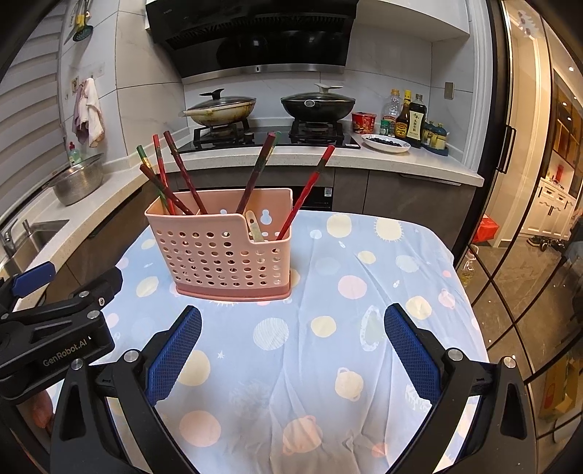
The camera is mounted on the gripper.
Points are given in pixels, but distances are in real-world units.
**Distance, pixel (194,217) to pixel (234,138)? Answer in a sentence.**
A straight line from pixel (194,217) to pixel (234,138) would be 778 mm long.

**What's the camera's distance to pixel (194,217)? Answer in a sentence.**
Seen from the camera, pixel (194,217) lies at a depth of 229 mm.

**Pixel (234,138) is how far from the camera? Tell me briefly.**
Pixel (234,138) lies at roughly 868 mm from the camera.

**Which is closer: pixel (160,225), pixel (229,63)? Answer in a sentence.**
Between pixel (229,63) and pixel (160,225), the nearer to the camera turns out to be pixel (160,225).

